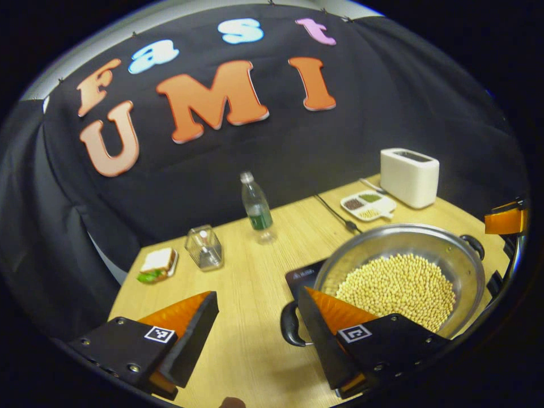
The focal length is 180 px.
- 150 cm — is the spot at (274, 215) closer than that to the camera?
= yes
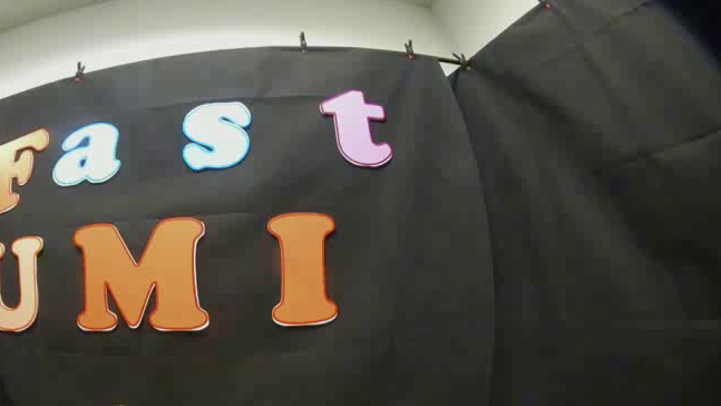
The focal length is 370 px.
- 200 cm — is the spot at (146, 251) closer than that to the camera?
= yes
